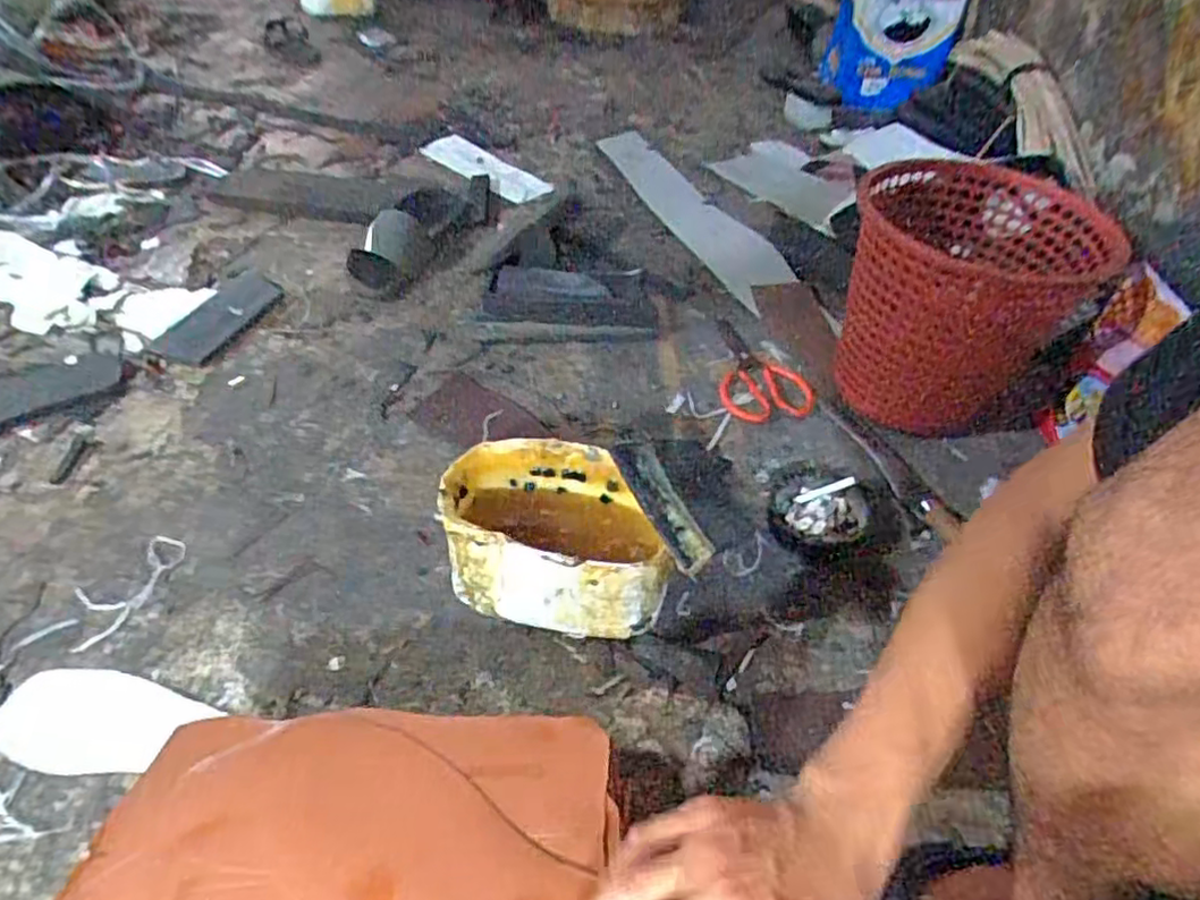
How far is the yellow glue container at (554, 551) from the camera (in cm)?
62.8
